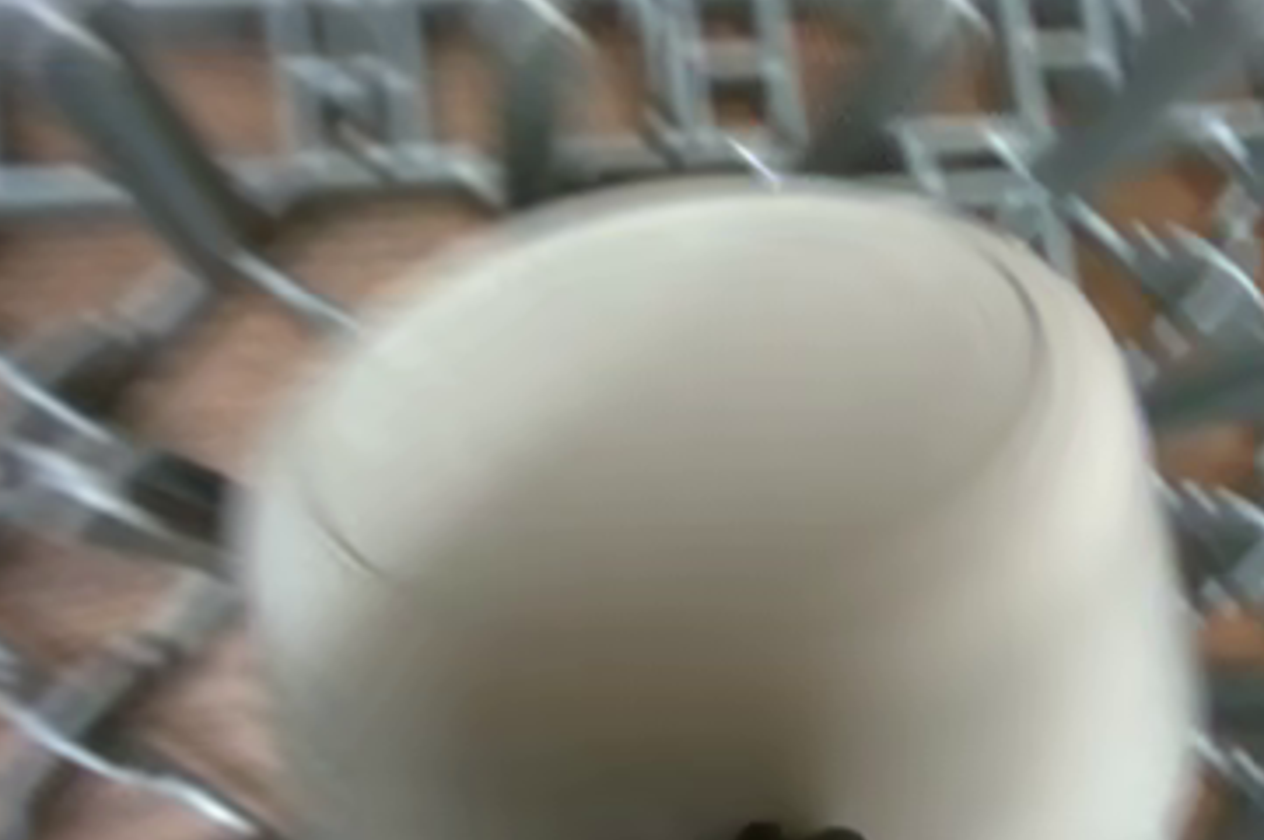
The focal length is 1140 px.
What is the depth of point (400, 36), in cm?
20.6
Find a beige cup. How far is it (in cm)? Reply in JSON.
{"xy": [709, 558], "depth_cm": 11.2}
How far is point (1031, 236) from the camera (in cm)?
23.2
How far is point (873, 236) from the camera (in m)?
0.13
